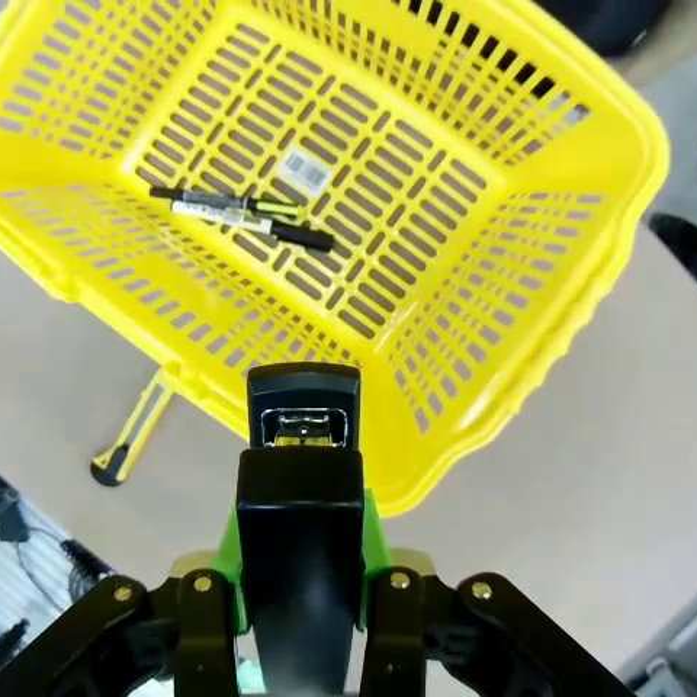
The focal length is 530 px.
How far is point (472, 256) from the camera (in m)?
0.363
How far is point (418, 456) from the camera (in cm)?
26.3
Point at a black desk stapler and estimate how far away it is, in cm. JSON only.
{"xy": [301, 545], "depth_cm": 10.3}
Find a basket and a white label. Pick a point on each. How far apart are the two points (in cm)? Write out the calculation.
Basket: pixel (37, 109), depth ≈ 29.1 cm
White label: pixel (304, 170), depth ≈ 40.1 cm
Gap in the image plane ≈ 17.8 cm
Depth gap = 40.1 - 29.1 = 11.0 cm
Straight-line distance = √(gap in the image plane² + depth gap²) = √(17.8² + 11.0²) = 20.9 cm
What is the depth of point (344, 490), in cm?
10.3
